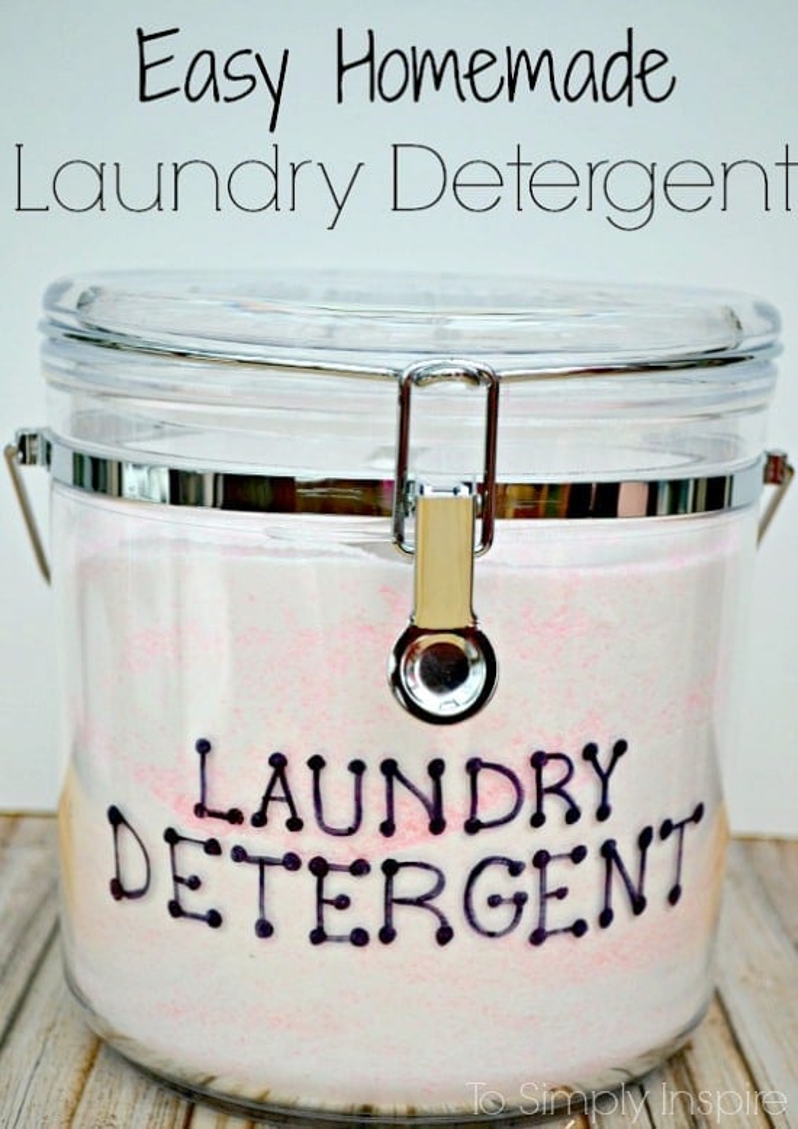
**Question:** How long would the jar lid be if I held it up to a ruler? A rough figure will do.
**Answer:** Approximately 17cm

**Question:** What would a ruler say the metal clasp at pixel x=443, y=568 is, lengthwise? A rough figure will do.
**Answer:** Approximately 8cm

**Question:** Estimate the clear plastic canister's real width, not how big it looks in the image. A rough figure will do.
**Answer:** Approximately 20cm

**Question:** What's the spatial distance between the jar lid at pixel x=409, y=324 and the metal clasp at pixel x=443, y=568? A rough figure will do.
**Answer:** Approximately 6cm

